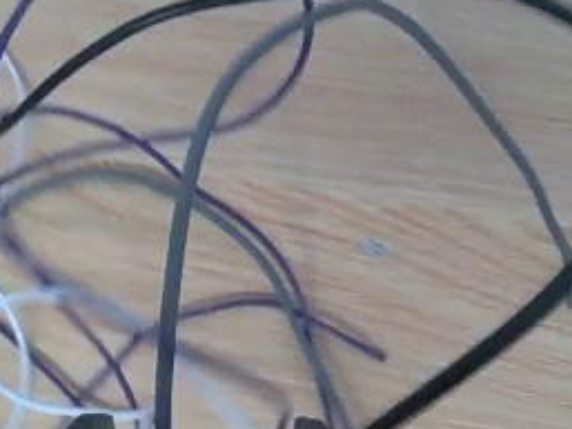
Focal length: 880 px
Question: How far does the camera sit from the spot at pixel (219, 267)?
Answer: 23.4 cm.

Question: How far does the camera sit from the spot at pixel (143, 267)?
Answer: 23.5 cm.

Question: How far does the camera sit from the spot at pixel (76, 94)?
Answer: 24.5 cm.

